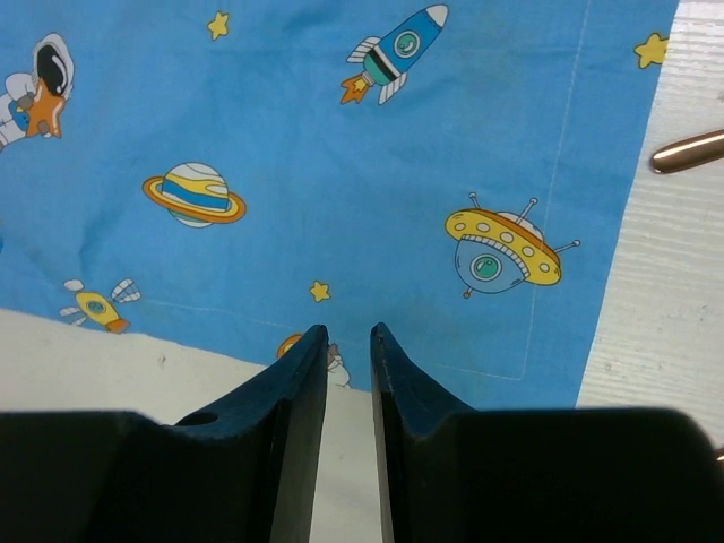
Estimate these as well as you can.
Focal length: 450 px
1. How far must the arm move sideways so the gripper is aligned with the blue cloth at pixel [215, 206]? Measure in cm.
Just about 7.7 cm to the left.
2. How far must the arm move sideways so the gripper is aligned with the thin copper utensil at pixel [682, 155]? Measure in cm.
Just about 13.1 cm to the right.
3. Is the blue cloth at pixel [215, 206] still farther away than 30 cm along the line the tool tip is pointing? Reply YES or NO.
NO
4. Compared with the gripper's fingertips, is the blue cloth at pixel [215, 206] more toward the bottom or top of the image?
The blue cloth at pixel [215, 206] is closer to the top edge than the gripper's fingertips.
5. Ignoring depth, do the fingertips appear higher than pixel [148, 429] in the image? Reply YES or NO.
YES.
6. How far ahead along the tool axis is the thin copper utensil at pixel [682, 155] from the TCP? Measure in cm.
Still 6.6 cm.
